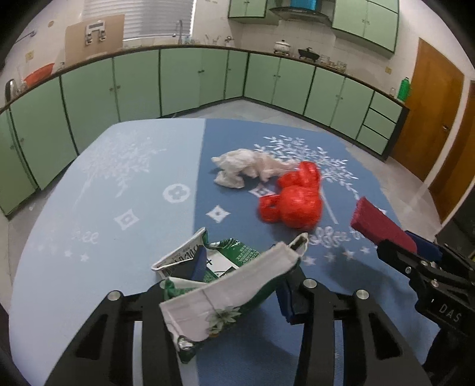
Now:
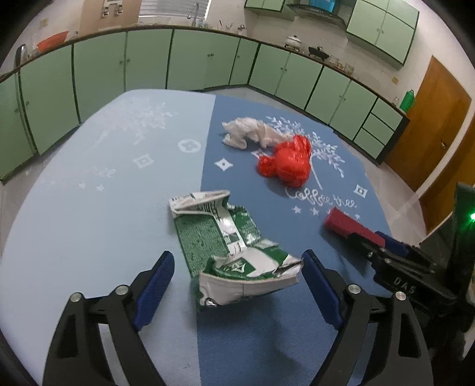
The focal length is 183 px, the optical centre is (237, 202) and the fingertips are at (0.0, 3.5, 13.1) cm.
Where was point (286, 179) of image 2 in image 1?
[293, 226]
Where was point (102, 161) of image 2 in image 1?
[86, 220]
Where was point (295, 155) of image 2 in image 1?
[302, 194]
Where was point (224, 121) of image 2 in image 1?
[215, 156]
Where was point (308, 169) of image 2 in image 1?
[320, 207]
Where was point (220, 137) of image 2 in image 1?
[212, 176]
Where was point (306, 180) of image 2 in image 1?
[318, 221]
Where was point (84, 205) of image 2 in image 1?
[72, 277]
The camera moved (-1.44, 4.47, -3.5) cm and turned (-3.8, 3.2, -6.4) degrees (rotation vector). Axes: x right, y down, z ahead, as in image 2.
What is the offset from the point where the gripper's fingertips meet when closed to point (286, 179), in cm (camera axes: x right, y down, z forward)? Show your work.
Match in image 1: (293, 226)
Lens distortion: small
With the camera's turn undone = (293, 226) rotated by (3.8, -3.2, 6.4) degrees = (279, 219)
Disparity in y = 219 - 179 = 40 px
Pixels from centre = 219 - 202 = 17 px
Depth = (focal length × move down - pixels from centre × move ahead) / disparity = (183 × 4.47 - 17 × (-3.5)) / 40 = (818.01 - (-59.5)) / 40 = 877.51 / 40 = 21.9 cm
Right of the camera = (x - centre x) × depth / focal length = (286 - 237) × 21.9 / 183 = 5.9 cm
Down from the camera = (y - centre y) × depth / focal length = (179 - 202) × 21.9 / 183 = -2.8 cm
From the fingertips = (right, down, depth) - fingertips = (5.9, -2.8, 21.9) - (0.0, 3.5, 13.1) = (5.9, -6.3, 8.8) cm
Between the fingers? no
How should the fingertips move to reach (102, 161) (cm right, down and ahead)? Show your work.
Match in image 1: (86, 220)
Lens distortion: too large to triangulate
Depth ≈ 18.5 cm
Right of the camera ≈ -17.5 cm
Down from the camera ≈ -5.3 cm
From the fingertips = (right, down, depth) - fingertips = (-17.5, -5.3, 18.5) - (0.0, 3.5, 13.1) = (-17.5, -8.8, 5.4) cm
Between the fingers? no
